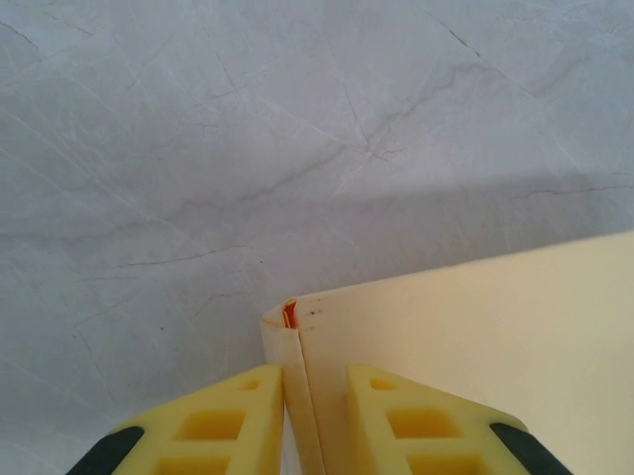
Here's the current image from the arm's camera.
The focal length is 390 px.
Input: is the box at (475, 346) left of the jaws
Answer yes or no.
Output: No.
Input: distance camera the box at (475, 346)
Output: 10 cm.
